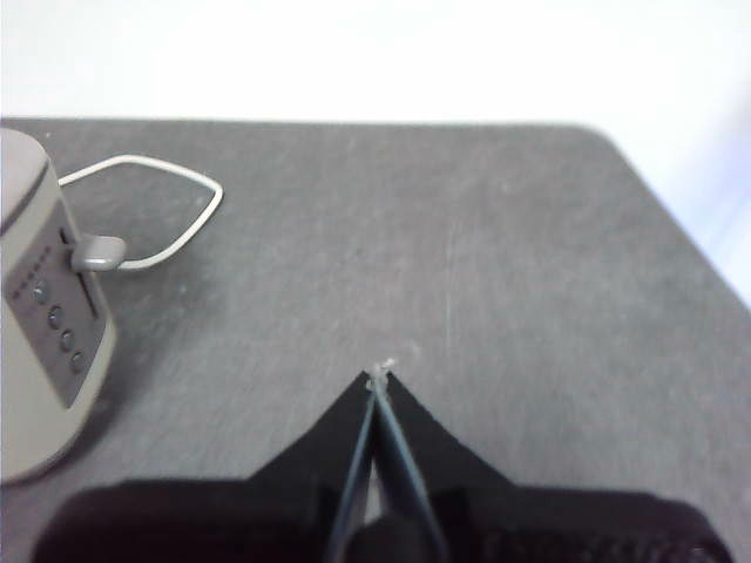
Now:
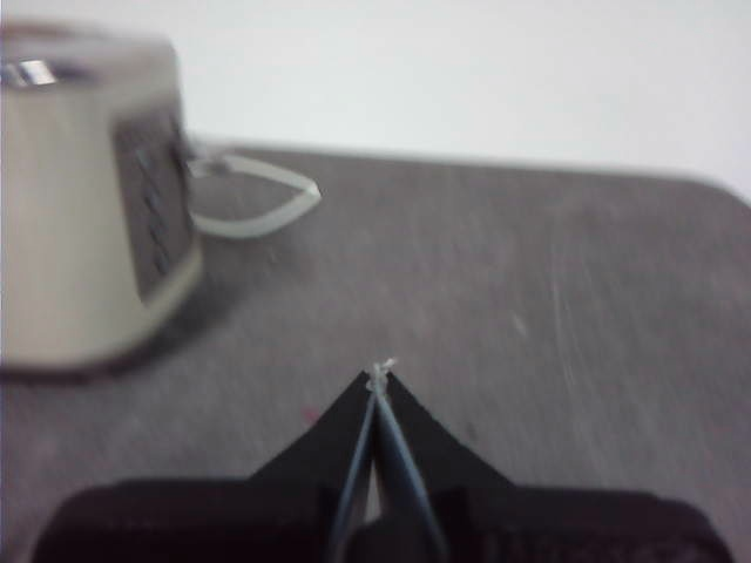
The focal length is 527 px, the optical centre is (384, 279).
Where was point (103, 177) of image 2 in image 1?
[8, 338]
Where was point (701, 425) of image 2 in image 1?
[553, 437]
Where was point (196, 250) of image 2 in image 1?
[109, 323]
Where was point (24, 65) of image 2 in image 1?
out of view
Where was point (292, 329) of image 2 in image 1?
[212, 382]
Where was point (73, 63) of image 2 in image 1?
out of view
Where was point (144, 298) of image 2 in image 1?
[67, 404]
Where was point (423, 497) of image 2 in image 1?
on the gripper
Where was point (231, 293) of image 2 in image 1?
[147, 345]
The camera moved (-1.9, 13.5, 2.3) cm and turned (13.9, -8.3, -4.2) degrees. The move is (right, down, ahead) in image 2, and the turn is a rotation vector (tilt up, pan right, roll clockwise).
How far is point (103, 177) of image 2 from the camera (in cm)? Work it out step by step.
Same point in image 1: (8, 338)
Lens distortion: small
Without the rotation = (8, 338) rotated by (-13.9, 8.3, 4.2) degrees = (91, 438)
Shift in y = 438 - 177 = 261 px
Pixels from centre = 438 - 279 = 159 px
Depth = (focal length × move down - pixels from centre × move ahead) / shift = (527 × 13.5 - 159 × 2.3) / 261 = (7114.5 - 365.7) / 261 = 6748.8 / 261 = 25.9 cm
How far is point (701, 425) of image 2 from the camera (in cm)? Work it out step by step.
Same point in image 1: (553, 437)
Lens distortion: small
Without the rotation = (553, 437) rotated by (-13.9, 8.3, 4.2) degrees = (649, 625)
Shift in y = 625 - 425 = 200 px
Pixels from centre = 625 - 279 = 346 px
Depth = (focal length × move down - pixels from centre × move ahead) / shift = (527 × 13.5 - 346 × 2.3) / 200 = (7114.5 - 795.8) / 200 = 6318.7 / 200 = 31.6 cm
